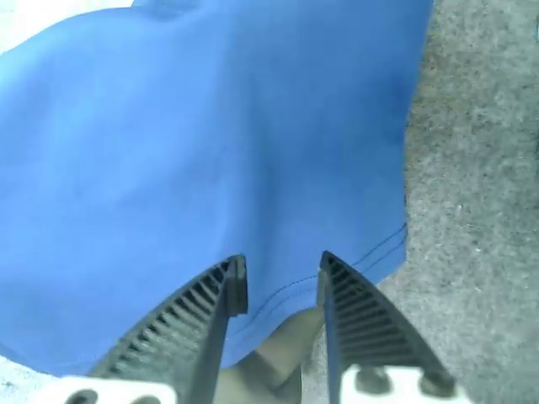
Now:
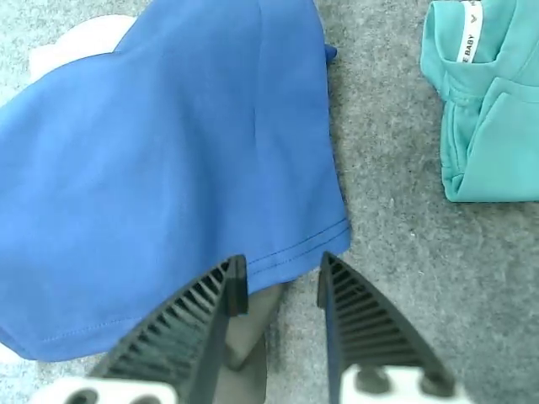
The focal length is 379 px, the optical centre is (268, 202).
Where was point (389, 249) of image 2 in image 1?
[446, 260]
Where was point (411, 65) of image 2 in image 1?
[509, 41]
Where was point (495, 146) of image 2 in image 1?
out of view
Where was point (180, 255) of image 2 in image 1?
hidden
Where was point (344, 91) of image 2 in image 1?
[423, 67]
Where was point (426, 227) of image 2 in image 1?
[492, 241]
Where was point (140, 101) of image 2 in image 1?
[193, 90]
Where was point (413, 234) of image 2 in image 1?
[476, 248]
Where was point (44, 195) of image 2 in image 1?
[57, 202]
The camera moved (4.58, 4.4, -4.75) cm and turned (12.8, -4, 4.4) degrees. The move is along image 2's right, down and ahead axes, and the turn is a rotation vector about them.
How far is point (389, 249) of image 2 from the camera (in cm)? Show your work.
Match in image 1: (446, 260)
Lens distortion: small
With the camera's turn undone = (446, 260) rotated by (-12.8, 4, -4.4) degrees = (499, 339)
Parallax in x = 499 - 389 = 110 px
Pixels from centre = 499 - 268 = 231 px
Depth = (focal length · move right - pixels from centre · move ahead) / parallax = (379 · 4.58 - 231 · (-4.75)) / 110 = (1735.82 - (-1097.25)) / 110 = 2833.07 / 110 = 25.8 cm
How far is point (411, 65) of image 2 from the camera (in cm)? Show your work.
Match in image 1: (509, 41)
Lens distortion: small
With the camera's turn undone = (509, 41) rotated by (-12.8, 4, -4.4) degrees = (519, 111)
Parallax in x = 519 - 411 = 108 px
Pixels from centre = 519 - 268 = 251 px
Depth = (focal length · move right - pixels from centre · move ahead) / parallax = (379 · 4.58 - 251 · (-4.75)) / 108 = (1735.82 - (-1192.25)) / 108 = 2928.07 / 108 = 27.1 cm
